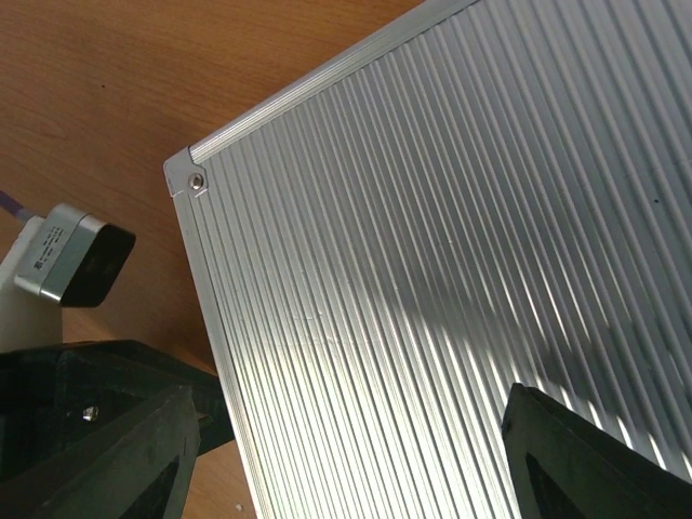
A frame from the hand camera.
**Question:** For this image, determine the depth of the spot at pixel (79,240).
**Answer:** Approx. 180 millimeters.

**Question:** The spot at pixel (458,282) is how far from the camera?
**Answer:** Approx. 117 millimeters.

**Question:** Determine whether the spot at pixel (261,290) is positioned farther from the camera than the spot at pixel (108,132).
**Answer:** No.

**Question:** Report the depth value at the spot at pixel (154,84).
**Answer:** Approx. 253 millimeters.

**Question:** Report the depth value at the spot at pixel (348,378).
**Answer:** Approx. 132 millimeters.

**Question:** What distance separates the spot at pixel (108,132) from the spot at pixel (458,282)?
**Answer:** Approx. 257 millimeters.

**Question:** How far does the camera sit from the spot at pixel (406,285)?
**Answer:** Approx. 124 millimeters.

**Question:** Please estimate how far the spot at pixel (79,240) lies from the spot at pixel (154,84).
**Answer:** Approx. 121 millimeters.

